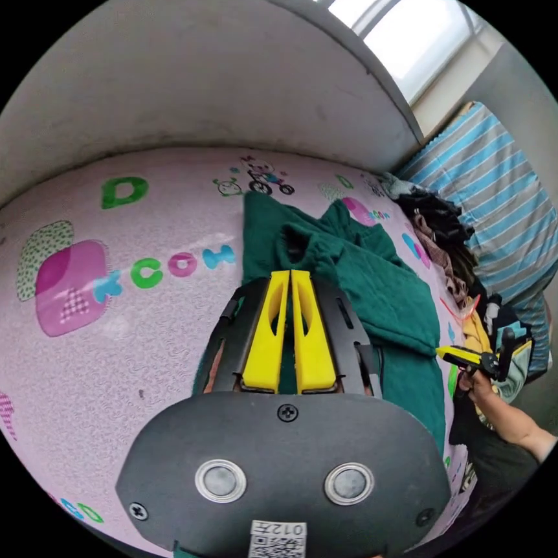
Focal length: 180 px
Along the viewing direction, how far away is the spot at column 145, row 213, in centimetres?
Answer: 23.8 centimeters
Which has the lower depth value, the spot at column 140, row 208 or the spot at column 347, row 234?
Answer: The spot at column 140, row 208
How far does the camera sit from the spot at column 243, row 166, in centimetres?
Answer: 39.8 centimeters
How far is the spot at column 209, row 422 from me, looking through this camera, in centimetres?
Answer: 4.4 centimeters
